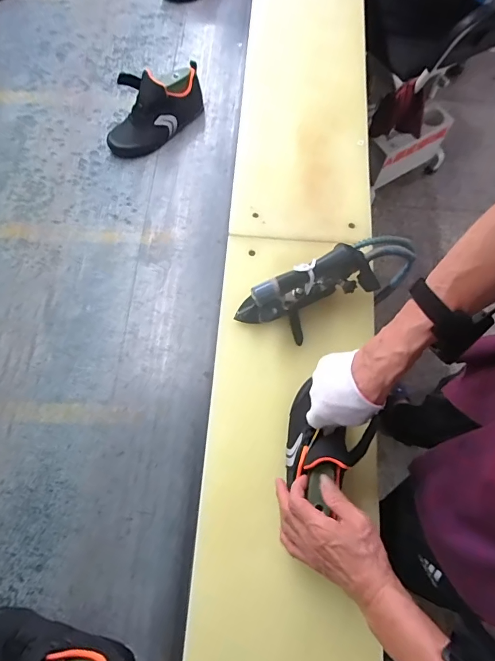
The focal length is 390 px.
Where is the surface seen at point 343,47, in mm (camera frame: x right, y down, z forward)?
(219, -647, 894)

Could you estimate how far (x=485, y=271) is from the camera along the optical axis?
0.379m

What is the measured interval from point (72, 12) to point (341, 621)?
1.474 meters

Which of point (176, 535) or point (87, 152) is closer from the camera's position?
point (176, 535)

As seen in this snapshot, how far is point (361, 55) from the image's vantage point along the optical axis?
872 millimetres

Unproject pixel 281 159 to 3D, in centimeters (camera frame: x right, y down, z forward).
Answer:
(6.7, -34.0, 77.7)

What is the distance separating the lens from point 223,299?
0.687 meters

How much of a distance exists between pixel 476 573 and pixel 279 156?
72.9 cm

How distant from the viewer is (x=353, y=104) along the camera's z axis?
838mm

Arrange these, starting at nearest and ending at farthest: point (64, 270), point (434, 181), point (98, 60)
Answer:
point (64, 270), point (98, 60), point (434, 181)

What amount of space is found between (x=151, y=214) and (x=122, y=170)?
0.139m

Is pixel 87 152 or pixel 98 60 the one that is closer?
pixel 87 152

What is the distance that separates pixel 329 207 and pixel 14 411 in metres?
0.680

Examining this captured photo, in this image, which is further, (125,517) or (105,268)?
(105,268)

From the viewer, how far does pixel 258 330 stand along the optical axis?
0.664 meters

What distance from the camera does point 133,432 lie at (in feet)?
2.205

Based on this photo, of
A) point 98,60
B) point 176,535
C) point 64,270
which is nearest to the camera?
point 176,535

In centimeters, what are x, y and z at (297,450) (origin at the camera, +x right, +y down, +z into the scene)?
(7.2, 17.3, 56.5)

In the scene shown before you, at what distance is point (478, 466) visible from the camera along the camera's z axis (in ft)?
1.336

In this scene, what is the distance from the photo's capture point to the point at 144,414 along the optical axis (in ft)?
2.236

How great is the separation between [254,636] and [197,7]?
4.528 ft

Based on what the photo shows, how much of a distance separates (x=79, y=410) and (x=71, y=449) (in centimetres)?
6.4

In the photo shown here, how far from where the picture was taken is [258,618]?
0.541 metres
